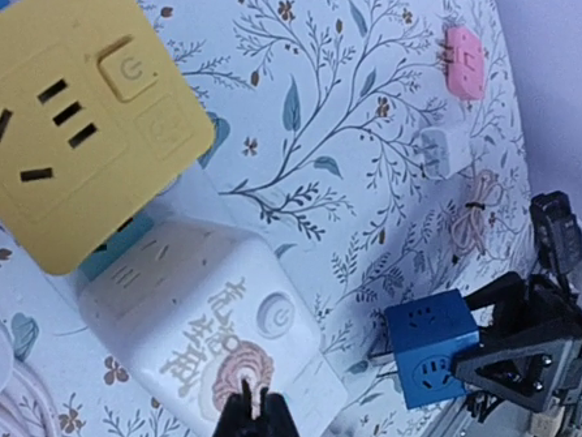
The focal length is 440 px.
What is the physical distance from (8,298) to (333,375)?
0.181 m

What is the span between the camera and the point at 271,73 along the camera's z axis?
0.789 ft

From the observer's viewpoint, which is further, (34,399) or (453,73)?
(453,73)

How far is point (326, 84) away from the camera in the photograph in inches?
10.63

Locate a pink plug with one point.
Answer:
(460,61)

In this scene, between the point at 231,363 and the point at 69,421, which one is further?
the point at 69,421

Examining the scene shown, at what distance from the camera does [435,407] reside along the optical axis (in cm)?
42.0

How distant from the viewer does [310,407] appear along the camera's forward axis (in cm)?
24.1

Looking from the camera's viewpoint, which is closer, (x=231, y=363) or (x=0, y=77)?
(x=0, y=77)

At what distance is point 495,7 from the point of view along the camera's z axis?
1.533 feet

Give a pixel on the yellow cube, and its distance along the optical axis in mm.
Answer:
[63, 146], 90 mm

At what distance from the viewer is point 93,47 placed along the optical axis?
92 millimetres

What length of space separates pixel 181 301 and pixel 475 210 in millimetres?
348

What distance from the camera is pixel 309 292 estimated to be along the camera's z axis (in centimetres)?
27.5

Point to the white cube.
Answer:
(193,315)

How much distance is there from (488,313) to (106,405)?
1.429 ft

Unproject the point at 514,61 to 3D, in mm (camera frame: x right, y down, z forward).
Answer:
(305, -203, 521)

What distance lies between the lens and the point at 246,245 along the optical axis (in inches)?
5.03

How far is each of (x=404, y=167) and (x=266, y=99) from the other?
0.142m

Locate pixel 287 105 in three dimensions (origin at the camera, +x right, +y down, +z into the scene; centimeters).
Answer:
(-0.2, -6.5, 25.0)
